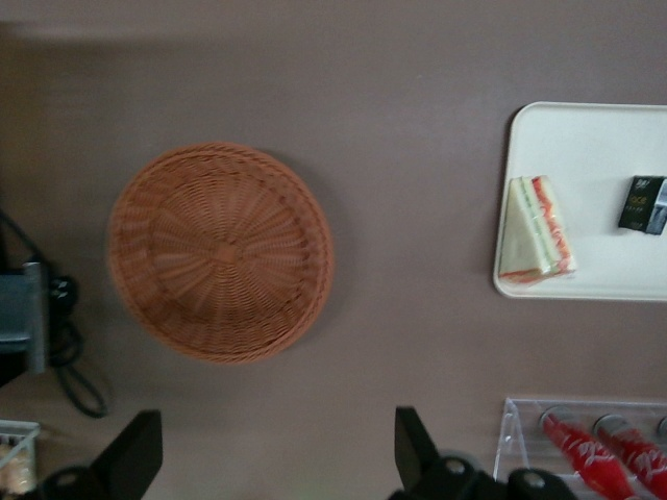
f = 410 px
Operator: Less than 80 centimetres from the camera: is that where the reddish-brown wicker basket at <221, 252> is? Return a boolean.
Robot: true
Operator: Which lies at a shorter distance from the camera: the point at <375, 368> or the sandwich at <538, 230>?
Robot: the sandwich at <538, 230>
Operator: Between the point at <508, 382> and the small black packet at <643, 202>, which is nearer the lens?
Robot: the small black packet at <643, 202>
Operator: Where along the depth axis is the cream tray at <593, 134>, counting from the camera?
Robot: 53.2 centimetres
Operator: Determine the distance from the sandwich at <538, 230> to the small black packet at <643, 202>.
Robot: 14.1 centimetres
Operator: Find the distance between the point at <501, 220> and the camera.
Robot: 55.8 centimetres
Operator: From where this photo was taken, how far away is the point at <566, 326>?
Robot: 59.2 centimetres
Operator: The point at <478, 227> is less than 40 centimetres from camera, true? Return a boolean.
Robot: false
